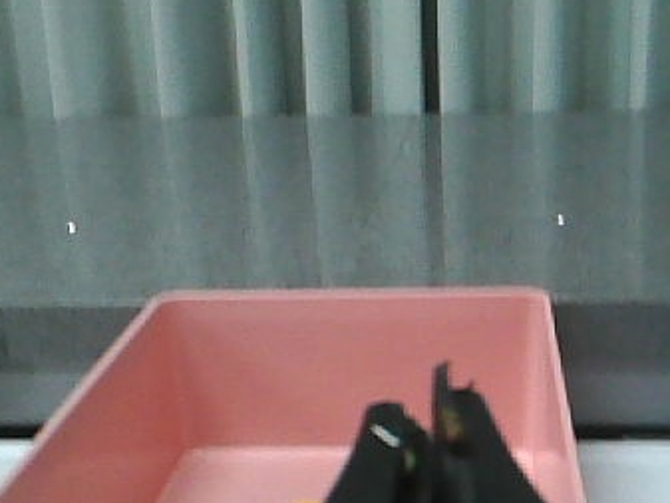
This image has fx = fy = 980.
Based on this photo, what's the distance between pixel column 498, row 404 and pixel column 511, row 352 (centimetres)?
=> 3.5 centimetres
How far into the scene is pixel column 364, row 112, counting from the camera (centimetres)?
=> 122.7 centimetres
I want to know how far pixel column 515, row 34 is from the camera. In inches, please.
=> 45.7 inches
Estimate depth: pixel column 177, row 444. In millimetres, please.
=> 614 millimetres
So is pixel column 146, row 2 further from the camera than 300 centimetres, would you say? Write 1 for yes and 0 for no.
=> 0
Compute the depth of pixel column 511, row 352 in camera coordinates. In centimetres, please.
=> 58.1 centimetres
